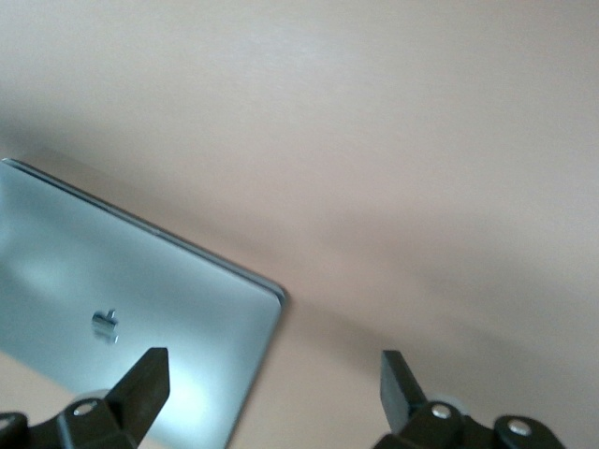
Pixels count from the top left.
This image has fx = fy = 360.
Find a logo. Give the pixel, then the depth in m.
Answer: <104, 326>, 0.35 m
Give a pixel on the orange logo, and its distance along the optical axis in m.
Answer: I can't find the orange logo in this picture.
